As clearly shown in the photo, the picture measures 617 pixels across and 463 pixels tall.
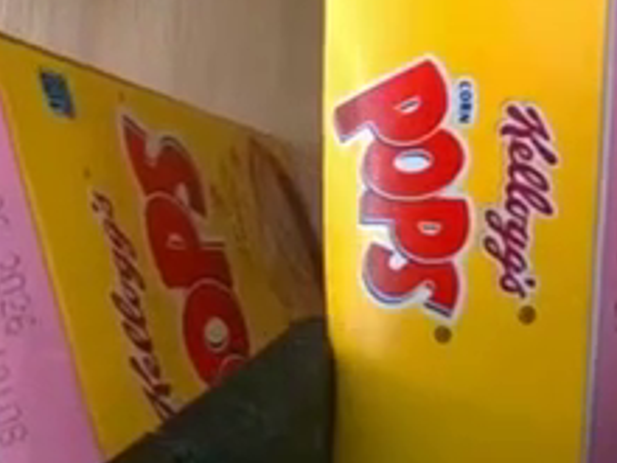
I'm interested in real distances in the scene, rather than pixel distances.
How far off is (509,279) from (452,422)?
0.053 feet

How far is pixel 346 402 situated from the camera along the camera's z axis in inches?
3.79

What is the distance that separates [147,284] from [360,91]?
2.23 inches

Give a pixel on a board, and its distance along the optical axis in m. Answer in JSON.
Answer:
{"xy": [200, 23], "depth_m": 0.235}

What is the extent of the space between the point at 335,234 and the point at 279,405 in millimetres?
21

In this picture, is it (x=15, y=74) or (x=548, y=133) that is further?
(x=15, y=74)

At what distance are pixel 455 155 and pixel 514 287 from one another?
0.57 inches

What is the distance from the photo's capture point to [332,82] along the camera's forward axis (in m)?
0.093

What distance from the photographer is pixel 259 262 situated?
18.3 centimetres

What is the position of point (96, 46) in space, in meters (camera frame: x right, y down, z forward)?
(-0.055, -0.049, 0.244)

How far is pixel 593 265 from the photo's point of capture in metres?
0.088

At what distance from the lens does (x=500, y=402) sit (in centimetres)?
9.2

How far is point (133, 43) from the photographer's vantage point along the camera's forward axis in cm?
24.0

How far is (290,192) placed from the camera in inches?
8.55

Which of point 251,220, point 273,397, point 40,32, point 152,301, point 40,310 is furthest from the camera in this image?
point 40,32

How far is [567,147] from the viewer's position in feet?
0.286

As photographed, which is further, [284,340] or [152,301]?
[152,301]

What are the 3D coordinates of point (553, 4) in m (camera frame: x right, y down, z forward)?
(0.024, -0.022, 0.085)
